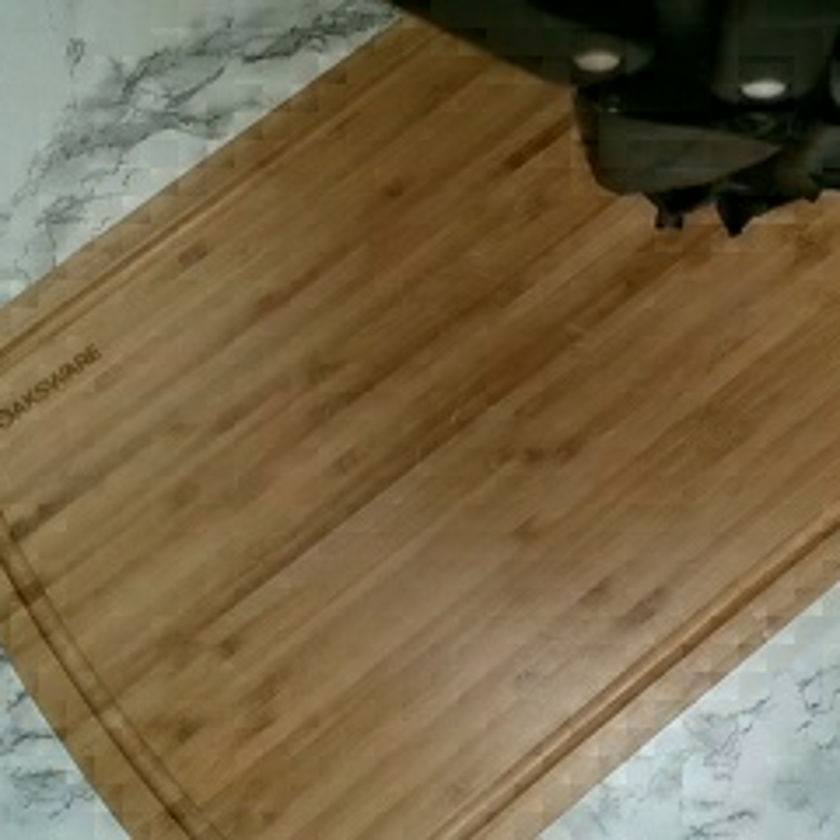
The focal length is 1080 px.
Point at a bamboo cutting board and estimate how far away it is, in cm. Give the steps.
Pixel: (460, 509)
Endpoints: (272, 117), (698, 690)
Span in pixels = sqrt((698 - 272)^2 + (690 - 117)^2) = 714 px
Physical span: about 29.2 cm
Depth = focal length * physical span / span in pixels = 1080 * 29.2 / 714 = 44.2 cm
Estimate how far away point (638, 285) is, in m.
0.436
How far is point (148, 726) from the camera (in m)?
0.410
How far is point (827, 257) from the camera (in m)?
0.437
